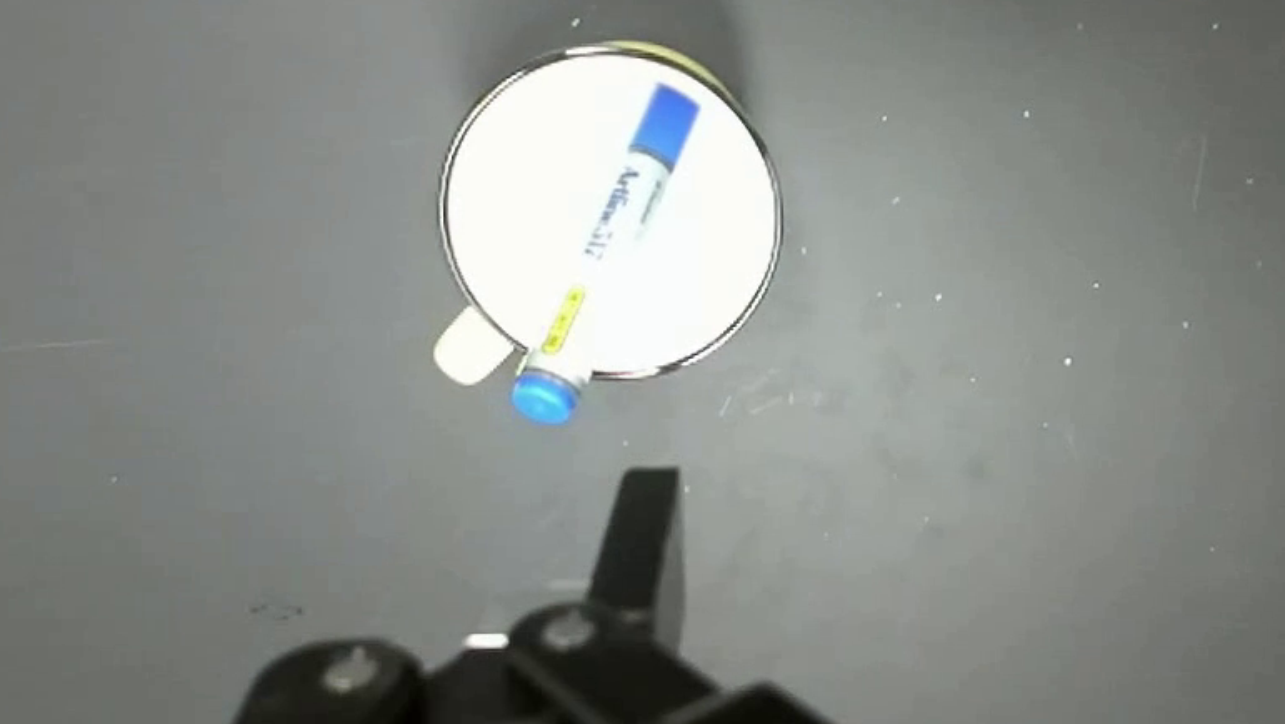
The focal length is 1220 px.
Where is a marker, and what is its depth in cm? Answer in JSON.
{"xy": [555, 367], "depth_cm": 33.9}
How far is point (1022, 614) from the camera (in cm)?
50.0
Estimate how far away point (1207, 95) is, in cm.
43.1
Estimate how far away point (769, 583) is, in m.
0.488
